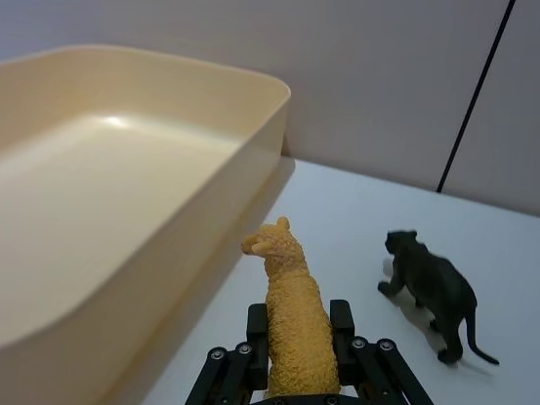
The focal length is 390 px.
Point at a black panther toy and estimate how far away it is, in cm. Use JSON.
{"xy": [433, 287], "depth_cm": 22.1}
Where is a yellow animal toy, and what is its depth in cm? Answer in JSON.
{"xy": [289, 283], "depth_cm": 17.1}
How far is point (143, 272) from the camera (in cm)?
18.4
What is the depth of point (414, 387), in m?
0.129
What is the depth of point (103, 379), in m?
0.191
